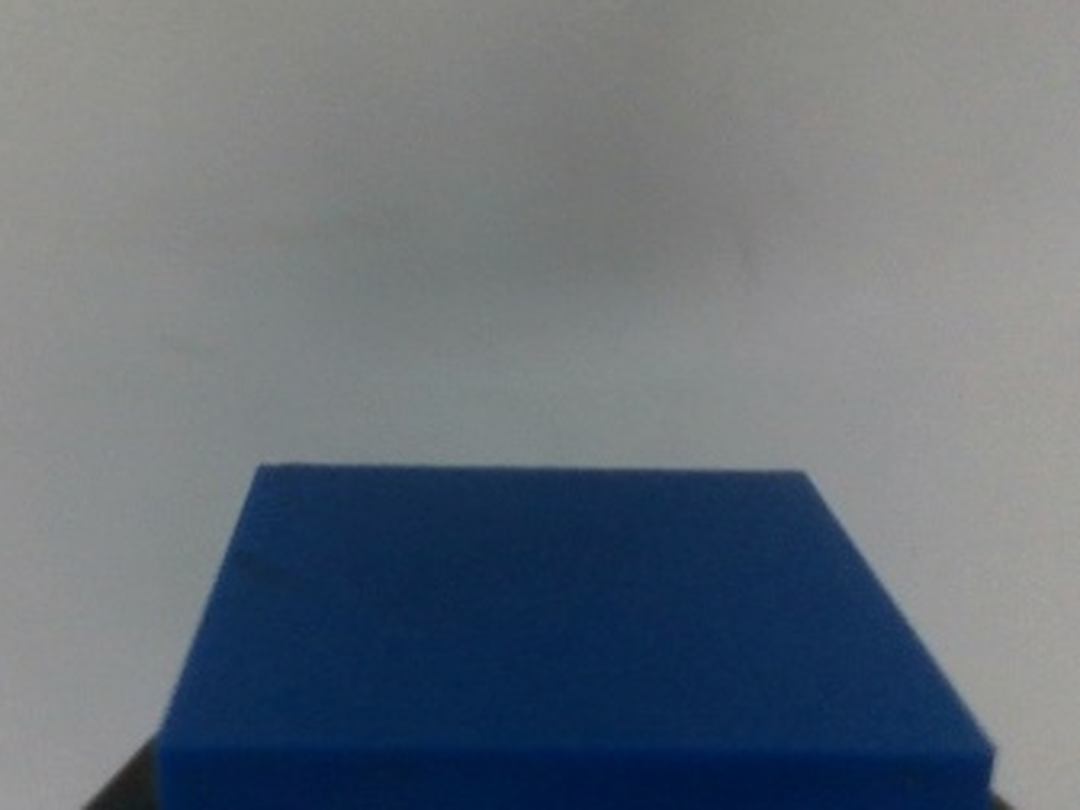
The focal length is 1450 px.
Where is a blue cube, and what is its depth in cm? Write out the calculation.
Pixel: (576, 756)
Edges: (159, 753), (991, 753)
Span in the image = 991 - 159 = 832 px
Real span: about 5.3 cm
Depth = focal length * real span / span in the image = 1450 * 5.3 / 832 = 9.2 cm
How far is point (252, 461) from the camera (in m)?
0.191
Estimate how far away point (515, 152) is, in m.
0.180
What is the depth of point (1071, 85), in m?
0.183
